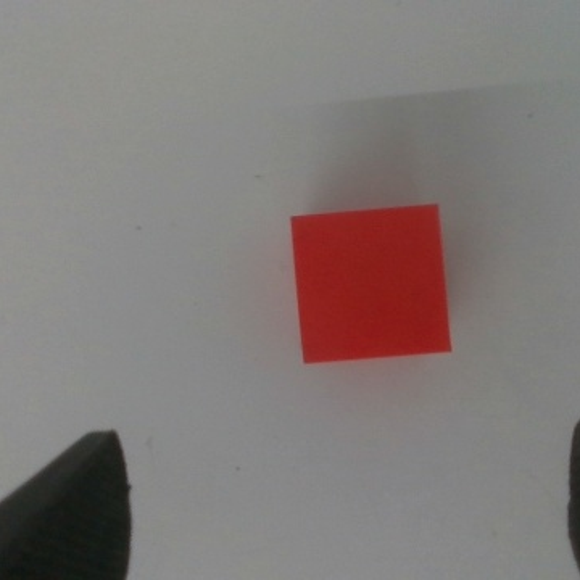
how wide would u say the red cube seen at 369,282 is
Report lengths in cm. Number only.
4.9
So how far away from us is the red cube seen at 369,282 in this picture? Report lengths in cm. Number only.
23.9
